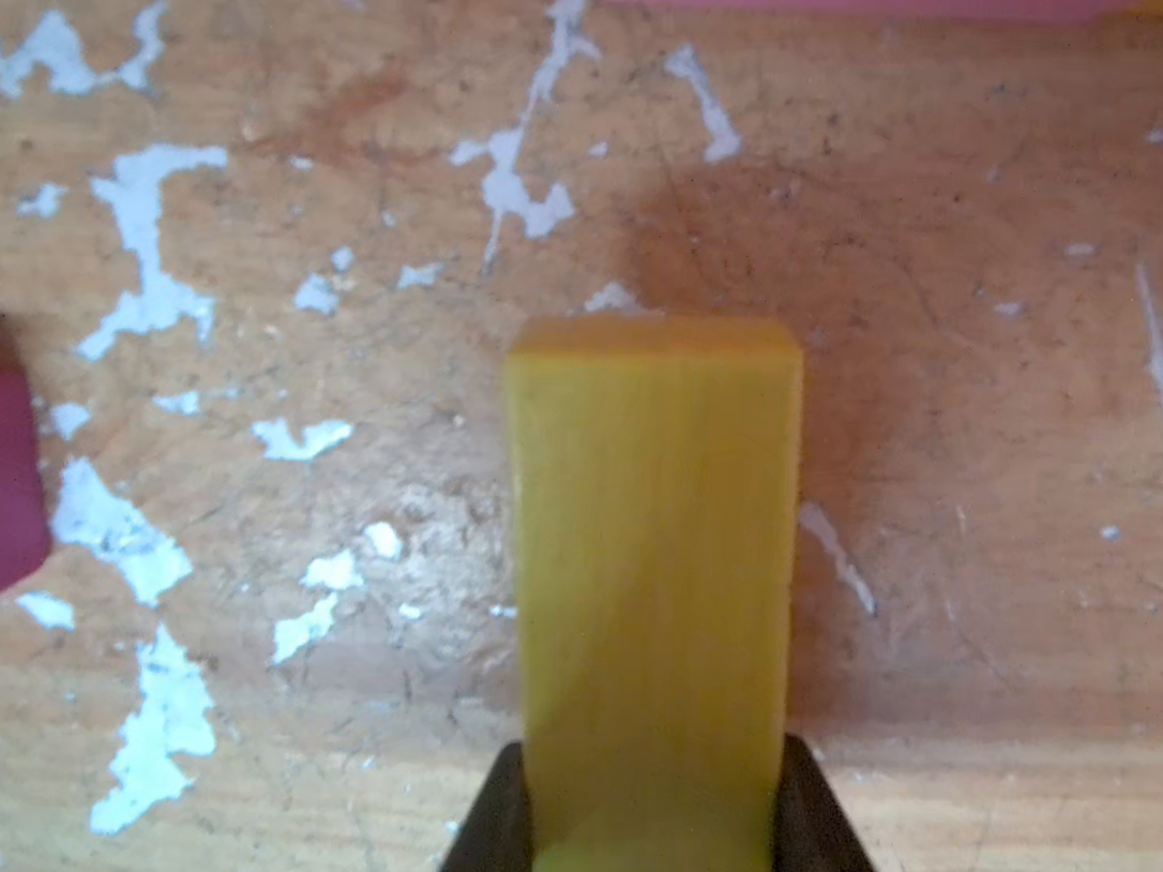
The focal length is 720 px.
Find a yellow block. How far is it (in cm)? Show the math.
Position in the image: (658, 408)
Endpoints: (520, 670), (786, 670)
Size in pixels = 786 − 520 = 266 px
Real size ≈ 3.0 cm
Distance = focal length × real size / size in pixels = 720 × 3.0 / 266 = 8.1 cm
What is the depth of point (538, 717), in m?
0.081
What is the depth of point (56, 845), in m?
0.124
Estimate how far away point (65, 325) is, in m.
0.106
